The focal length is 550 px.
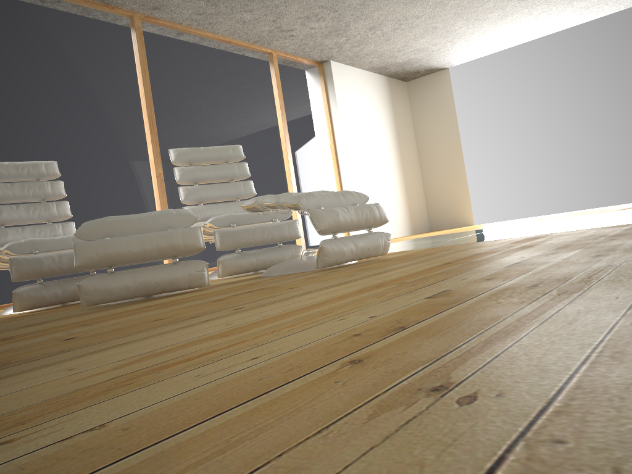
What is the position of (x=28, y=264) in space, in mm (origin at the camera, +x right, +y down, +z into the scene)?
(-1497, 228, 2845)

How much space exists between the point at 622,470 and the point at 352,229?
2.48m

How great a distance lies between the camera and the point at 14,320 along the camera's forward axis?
2473mm

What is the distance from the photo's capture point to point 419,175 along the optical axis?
28.7 feet

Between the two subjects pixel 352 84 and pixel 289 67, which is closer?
pixel 289 67

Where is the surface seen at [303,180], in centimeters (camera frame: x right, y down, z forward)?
(-15, -48, 662)

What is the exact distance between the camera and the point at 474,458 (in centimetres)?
35

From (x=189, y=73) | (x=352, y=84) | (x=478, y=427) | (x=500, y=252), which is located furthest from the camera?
(x=352, y=84)

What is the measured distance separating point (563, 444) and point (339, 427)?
0.56 ft

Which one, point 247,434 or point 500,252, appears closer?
point 247,434

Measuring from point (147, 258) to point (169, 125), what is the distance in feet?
9.63

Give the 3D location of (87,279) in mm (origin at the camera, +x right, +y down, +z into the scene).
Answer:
(-999, 260, 2396)

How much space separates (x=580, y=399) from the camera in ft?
1.41

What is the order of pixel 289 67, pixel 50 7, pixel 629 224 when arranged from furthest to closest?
pixel 289 67 → pixel 50 7 → pixel 629 224

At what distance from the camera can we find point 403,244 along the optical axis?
4697mm

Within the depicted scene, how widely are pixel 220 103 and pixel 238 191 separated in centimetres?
201

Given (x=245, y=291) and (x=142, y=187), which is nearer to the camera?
(x=245, y=291)

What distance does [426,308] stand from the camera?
1000mm

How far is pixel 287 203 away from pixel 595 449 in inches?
94.6

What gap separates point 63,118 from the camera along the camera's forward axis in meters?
4.33

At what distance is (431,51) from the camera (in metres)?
7.47

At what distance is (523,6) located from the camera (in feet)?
20.7

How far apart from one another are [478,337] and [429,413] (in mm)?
276
